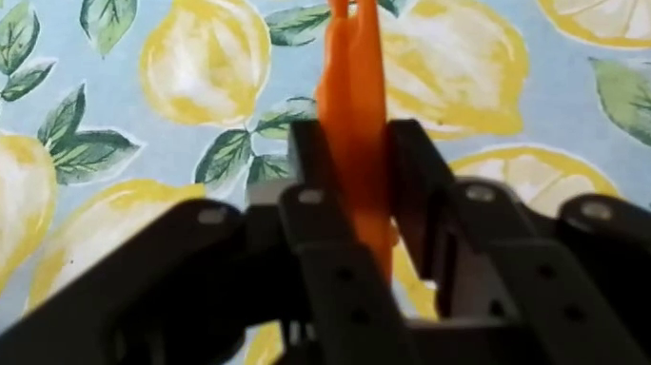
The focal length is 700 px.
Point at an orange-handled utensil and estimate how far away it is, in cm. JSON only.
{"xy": [355, 86], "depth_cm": 16.5}
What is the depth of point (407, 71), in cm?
29.4
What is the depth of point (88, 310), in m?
0.096
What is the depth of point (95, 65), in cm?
36.3
